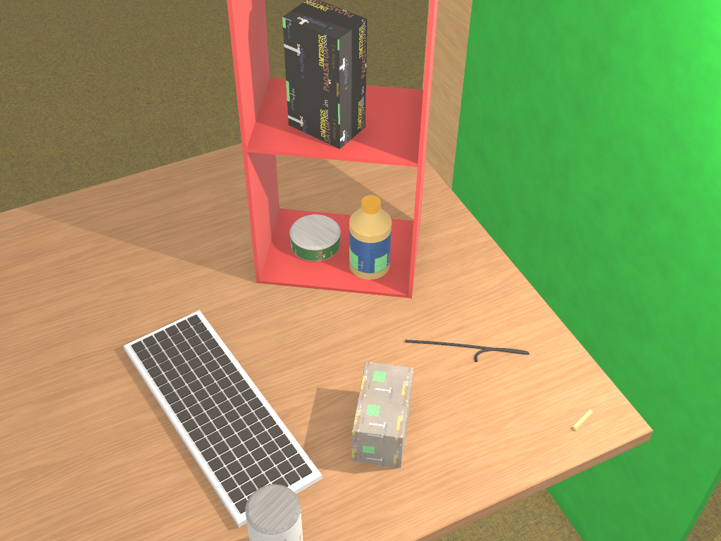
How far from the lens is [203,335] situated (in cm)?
140.9

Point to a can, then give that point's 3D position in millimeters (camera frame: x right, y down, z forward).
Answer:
(315, 237), at (-75, -54, 1525)

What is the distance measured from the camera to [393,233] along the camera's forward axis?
5.197ft

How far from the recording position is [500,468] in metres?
1.274

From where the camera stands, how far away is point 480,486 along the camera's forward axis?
1.254 m

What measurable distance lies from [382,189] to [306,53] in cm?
48.0

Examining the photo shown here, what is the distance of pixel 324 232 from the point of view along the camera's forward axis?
1.533 meters

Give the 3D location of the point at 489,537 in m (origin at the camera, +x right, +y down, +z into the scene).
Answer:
(0.297, 0.613, 2.114)

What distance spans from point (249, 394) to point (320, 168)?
53.3 centimetres

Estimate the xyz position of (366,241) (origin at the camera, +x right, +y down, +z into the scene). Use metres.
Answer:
(0.009, -0.046, 1.446)

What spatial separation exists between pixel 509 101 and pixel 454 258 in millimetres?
411

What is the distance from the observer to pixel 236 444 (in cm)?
127.6

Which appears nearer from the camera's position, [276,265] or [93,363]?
[93,363]

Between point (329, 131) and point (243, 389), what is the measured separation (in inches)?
15.47

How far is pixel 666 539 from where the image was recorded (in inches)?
69.99

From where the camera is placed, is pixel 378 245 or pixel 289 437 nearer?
pixel 289 437

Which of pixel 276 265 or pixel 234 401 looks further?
pixel 276 265

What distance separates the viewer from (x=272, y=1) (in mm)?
3717
